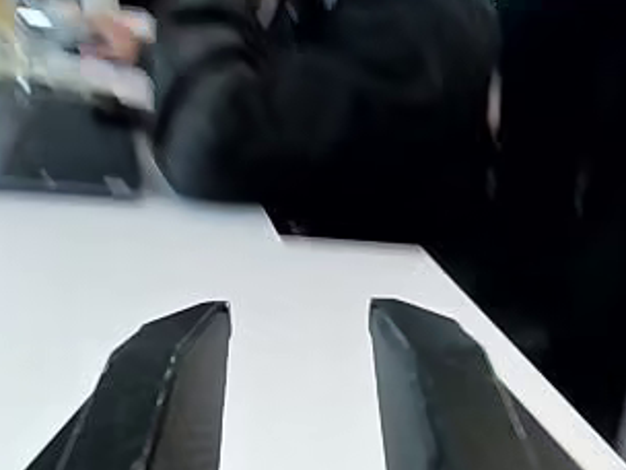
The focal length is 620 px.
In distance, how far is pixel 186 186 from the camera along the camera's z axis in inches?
21.86

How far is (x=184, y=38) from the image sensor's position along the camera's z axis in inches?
21.08

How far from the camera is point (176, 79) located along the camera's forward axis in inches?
21.00

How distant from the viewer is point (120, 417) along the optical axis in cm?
6.4

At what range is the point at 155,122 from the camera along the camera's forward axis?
1.821ft

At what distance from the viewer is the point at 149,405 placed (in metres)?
0.065

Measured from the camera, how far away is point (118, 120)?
0.734 meters

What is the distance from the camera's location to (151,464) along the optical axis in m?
0.060
